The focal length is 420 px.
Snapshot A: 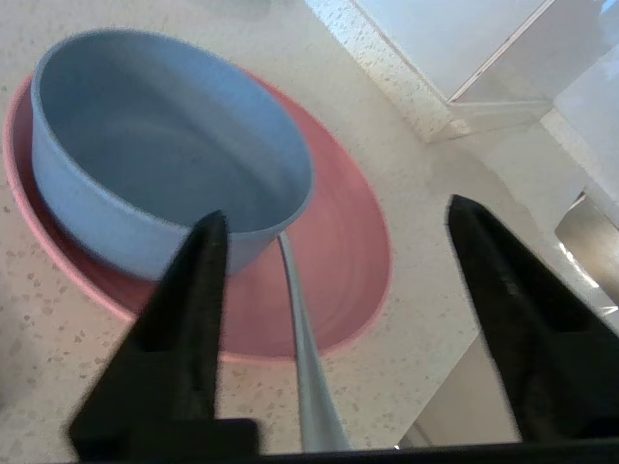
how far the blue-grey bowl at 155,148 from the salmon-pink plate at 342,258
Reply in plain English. It comes to 11.8cm.
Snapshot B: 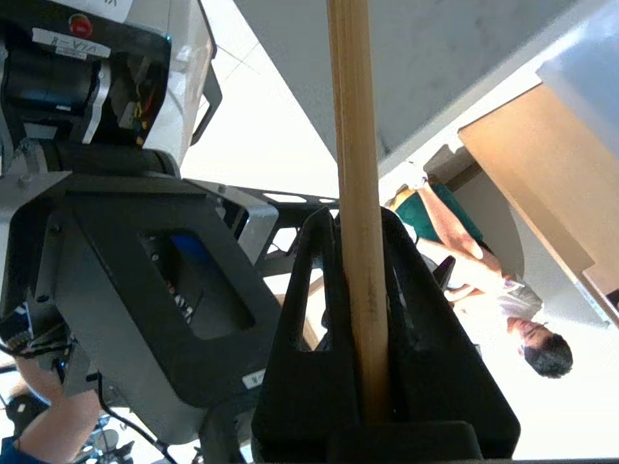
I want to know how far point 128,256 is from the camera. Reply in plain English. Close to 38.0cm.
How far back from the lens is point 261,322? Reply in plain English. It's 38.3cm away.
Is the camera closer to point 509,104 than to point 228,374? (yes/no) no
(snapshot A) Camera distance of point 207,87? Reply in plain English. 22.1cm.
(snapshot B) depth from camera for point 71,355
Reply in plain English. Close to 49.8cm.
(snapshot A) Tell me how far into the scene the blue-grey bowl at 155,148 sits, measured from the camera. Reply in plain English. Somewhere near 22.1cm.
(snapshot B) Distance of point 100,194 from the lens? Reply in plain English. 43.0cm.
